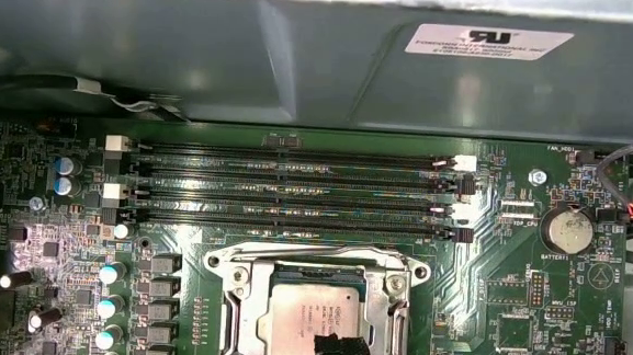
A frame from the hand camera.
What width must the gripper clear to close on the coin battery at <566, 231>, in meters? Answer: Width-wise, the coin battery at <566, 231> comes in at 0.023 meters.
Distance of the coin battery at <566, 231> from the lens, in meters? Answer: In camera coordinates, the coin battery at <566, 231> has a depth of 0.195 meters.
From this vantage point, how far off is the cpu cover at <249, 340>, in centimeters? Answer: From where the picture was taken, the cpu cover at <249, 340> is about 19.1 centimeters away.
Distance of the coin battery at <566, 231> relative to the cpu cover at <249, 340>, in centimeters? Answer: The distance separating the cpu cover at <249, 340> and the coin battery at <566, 231> is roughly 15.1 centimeters.
